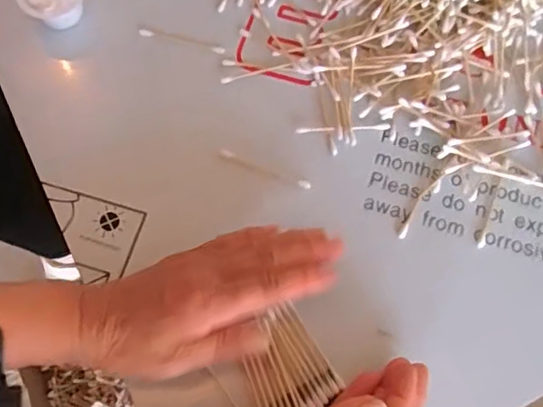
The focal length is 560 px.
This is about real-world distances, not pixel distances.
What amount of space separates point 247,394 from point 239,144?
0.18 m

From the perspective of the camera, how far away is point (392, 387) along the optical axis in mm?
330

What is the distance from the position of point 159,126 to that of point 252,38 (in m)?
0.10

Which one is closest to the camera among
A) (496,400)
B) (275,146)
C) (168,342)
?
(168,342)

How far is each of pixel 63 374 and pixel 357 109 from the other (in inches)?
22.87

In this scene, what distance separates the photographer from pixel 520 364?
0.38 m

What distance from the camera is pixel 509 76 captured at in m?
0.44

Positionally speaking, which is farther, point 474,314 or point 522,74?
point 522,74

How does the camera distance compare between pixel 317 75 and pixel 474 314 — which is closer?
pixel 474 314

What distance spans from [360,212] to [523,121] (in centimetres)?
14.4

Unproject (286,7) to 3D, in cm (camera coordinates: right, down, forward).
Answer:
(1.3, -16.2, 46.4)

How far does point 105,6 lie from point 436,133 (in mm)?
285

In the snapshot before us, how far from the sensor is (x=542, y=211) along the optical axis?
41.0cm

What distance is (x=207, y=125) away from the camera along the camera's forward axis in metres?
0.42

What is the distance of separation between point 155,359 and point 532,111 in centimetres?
32.9

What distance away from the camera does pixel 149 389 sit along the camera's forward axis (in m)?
0.37

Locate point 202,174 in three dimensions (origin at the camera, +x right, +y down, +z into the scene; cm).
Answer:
(-5.1, -2.2, 40.9)

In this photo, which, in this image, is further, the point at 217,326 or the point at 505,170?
the point at 505,170

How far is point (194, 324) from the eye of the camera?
1.000ft

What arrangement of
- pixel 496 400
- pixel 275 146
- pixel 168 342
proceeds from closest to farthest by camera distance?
pixel 168 342, pixel 496 400, pixel 275 146

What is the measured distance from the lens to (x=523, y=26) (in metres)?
0.44

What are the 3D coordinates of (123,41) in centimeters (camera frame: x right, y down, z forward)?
(-12.1, -13.2, 45.2)

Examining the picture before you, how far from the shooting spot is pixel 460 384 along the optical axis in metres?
0.37
